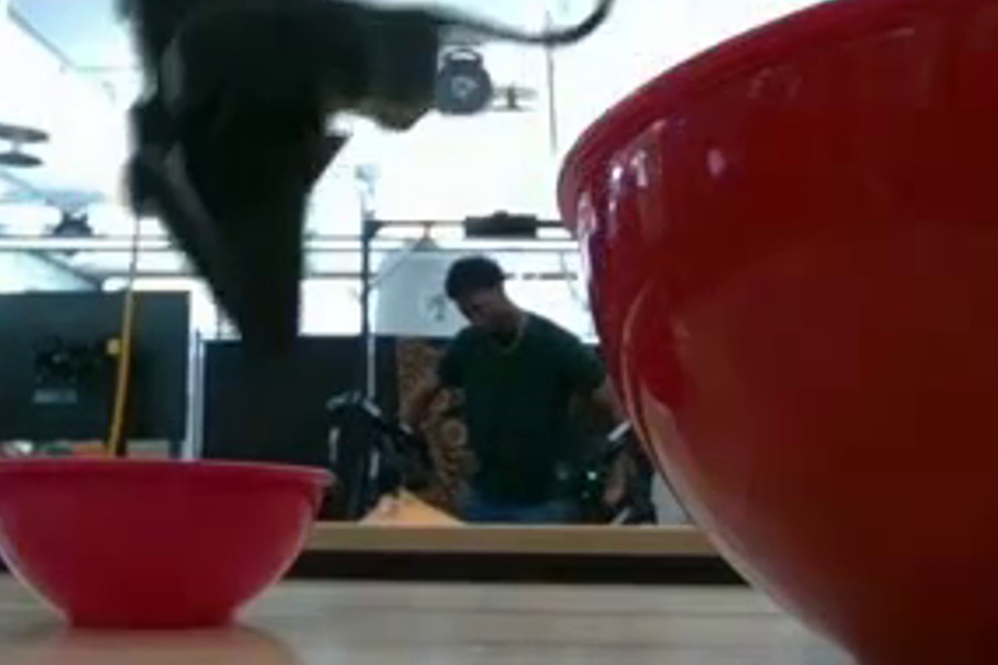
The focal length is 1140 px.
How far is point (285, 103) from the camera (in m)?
0.376
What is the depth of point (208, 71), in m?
0.327
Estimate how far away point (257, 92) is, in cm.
36.5
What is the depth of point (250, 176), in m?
0.393
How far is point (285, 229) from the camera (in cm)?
39.7
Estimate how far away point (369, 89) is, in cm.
36.4
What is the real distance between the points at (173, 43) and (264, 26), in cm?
2.7
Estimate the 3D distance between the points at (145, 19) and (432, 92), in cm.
10.3
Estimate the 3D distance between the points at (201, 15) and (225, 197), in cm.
7.0
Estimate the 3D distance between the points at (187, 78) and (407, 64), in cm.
11.4
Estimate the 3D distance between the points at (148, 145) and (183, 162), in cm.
10.2
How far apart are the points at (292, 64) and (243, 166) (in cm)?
6.4
